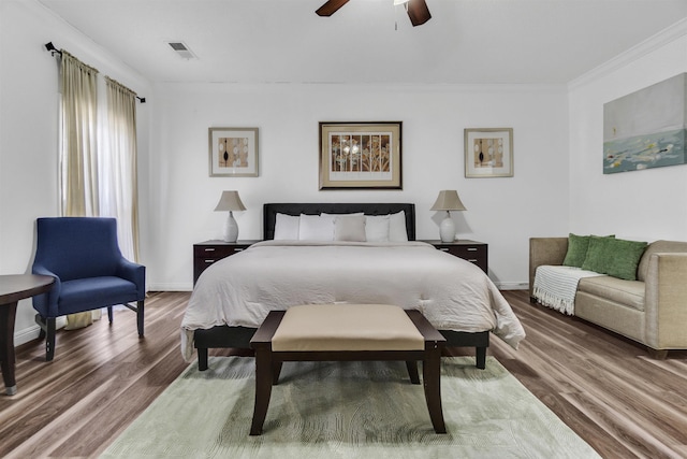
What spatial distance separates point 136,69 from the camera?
14.2 feet

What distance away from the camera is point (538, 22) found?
10.7 feet

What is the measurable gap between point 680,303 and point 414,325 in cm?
208

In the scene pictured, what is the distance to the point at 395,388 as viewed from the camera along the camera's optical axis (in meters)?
2.10

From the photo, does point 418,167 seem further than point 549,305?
Yes

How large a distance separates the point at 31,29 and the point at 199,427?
338 centimetres

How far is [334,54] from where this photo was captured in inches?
154

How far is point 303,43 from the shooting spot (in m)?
3.66

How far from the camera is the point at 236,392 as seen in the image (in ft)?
6.79

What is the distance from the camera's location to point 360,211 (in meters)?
4.75

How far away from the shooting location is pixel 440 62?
4145 mm

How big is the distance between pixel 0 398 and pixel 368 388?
1999 millimetres

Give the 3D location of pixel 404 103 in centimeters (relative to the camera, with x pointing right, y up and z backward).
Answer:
(80, 166, -487)

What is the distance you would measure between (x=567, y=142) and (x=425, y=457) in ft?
15.8

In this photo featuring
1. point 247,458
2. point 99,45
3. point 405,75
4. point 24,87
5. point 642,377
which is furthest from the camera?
point 405,75

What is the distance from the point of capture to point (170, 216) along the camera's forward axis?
4.84 metres

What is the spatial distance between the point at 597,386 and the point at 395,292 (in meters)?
1.27

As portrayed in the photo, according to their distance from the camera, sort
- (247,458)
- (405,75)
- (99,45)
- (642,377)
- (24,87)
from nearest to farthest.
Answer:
(247,458) → (642,377) → (24,87) → (99,45) → (405,75)

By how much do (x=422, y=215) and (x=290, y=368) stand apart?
3.06 meters

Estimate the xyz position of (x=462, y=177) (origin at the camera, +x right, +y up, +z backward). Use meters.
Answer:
(1.58, 0.69, -4.91)

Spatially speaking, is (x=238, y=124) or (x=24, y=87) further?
(x=238, y=124)

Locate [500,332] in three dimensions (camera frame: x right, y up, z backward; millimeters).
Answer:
(993, -650, -2322)

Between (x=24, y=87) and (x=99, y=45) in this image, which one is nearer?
(x=24, y=87)
